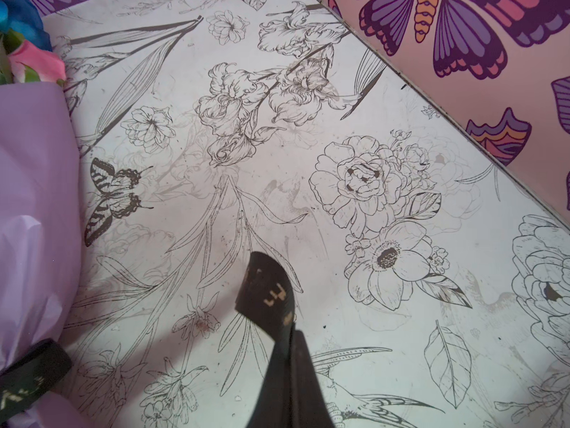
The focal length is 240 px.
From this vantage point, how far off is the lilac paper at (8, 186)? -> That's 18.9 cm.
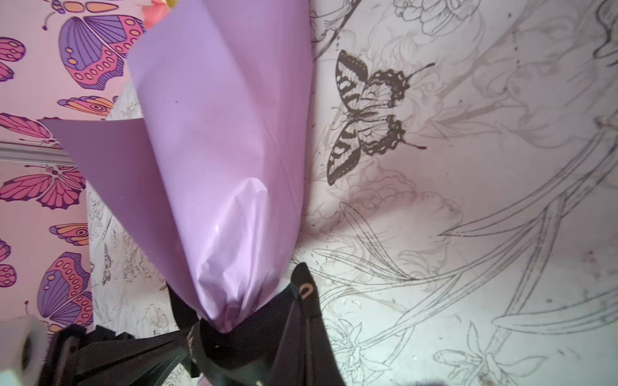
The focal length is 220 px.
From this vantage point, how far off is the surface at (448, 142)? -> That's 12.2 cm.
